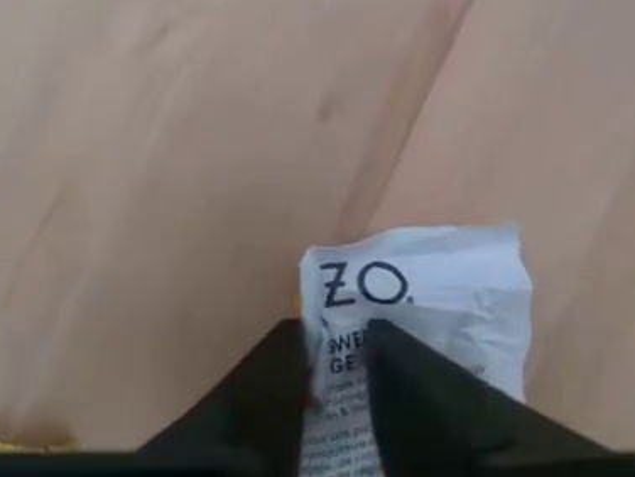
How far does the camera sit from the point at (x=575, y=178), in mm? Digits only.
121
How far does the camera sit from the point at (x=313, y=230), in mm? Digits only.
114
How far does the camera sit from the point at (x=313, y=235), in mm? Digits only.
114
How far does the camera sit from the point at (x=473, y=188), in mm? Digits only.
118
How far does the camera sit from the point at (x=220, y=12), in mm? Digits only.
111
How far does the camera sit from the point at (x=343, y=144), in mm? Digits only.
115
